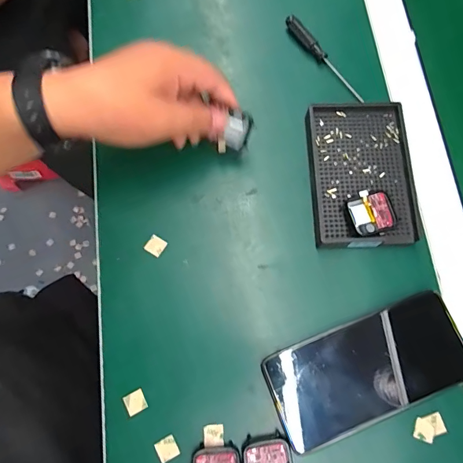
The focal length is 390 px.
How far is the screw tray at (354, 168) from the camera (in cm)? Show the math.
Opposite edges: (360, 103), (360, 248)
Actual span ≈ 13.4 cm
Apparent span = 248 - 103 = 145 px
Distance from the camera = focal length · actual span / apparent span = 390 · 13.4 / 145 = 36.0 cm
